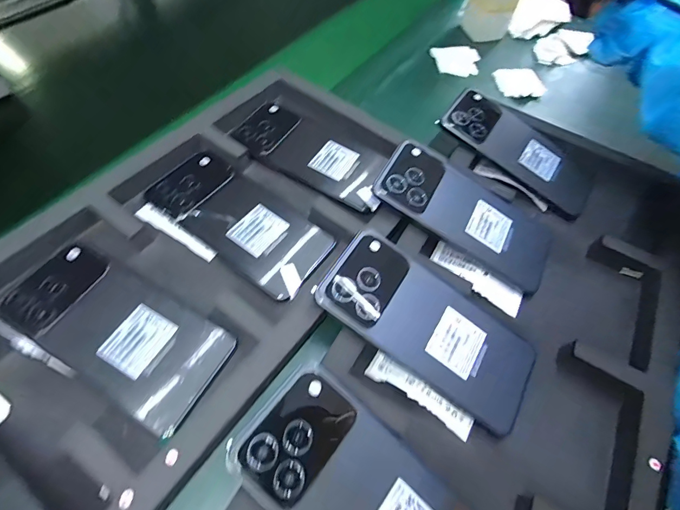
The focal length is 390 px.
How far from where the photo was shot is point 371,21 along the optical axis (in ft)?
2.508

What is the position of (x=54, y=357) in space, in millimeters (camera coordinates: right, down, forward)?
(-196, 70, 263)

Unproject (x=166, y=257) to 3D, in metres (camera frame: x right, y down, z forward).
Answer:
(-0.142, 0.002, 0.312)

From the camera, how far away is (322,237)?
33.3 centimetres

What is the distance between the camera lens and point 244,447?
0.220 metres

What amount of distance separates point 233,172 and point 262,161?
0.102 ft

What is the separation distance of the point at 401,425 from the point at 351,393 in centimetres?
3.8

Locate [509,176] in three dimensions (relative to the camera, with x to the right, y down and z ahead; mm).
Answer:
(166, -77, 381)

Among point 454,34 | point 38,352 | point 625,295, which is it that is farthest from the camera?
point 454,34

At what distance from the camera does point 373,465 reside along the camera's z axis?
0.234 meters

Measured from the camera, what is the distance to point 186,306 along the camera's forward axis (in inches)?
11.35

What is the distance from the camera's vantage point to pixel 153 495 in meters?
0.219

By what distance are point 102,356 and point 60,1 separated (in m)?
0.545

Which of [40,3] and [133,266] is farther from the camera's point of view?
[40,3]

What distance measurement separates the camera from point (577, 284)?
0.336 metres

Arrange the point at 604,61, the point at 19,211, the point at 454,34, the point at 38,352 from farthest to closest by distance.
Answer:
1. the point at 454,34
2. the point at 19,211
3. the point at 604,61
4. the point at 38,352

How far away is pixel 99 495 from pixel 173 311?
0.116m

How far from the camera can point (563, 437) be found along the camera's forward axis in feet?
0.898

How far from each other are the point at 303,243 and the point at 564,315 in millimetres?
218

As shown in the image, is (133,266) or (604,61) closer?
(133,266)

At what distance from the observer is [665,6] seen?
313 mm

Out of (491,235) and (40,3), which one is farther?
(40,3)
